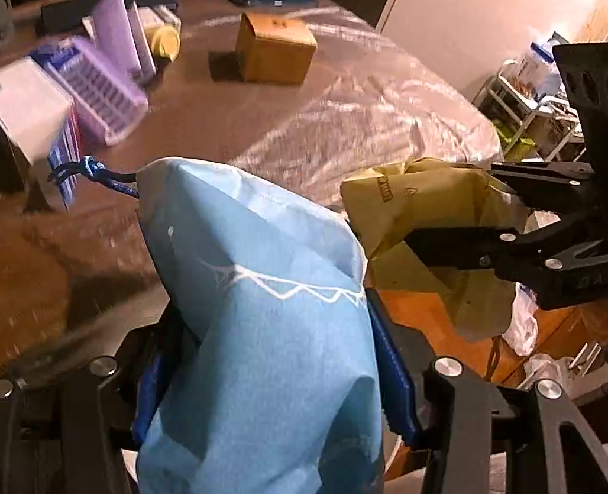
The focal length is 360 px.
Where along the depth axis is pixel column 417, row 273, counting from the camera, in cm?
About 18.2 centimeters
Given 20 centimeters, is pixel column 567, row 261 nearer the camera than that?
Yes
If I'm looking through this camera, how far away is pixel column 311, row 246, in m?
About 0.109 meters
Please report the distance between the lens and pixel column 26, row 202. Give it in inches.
About 6.9 inches
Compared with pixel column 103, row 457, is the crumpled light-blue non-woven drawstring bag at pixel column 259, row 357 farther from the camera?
Yes
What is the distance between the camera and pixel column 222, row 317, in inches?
About 3.3 inches
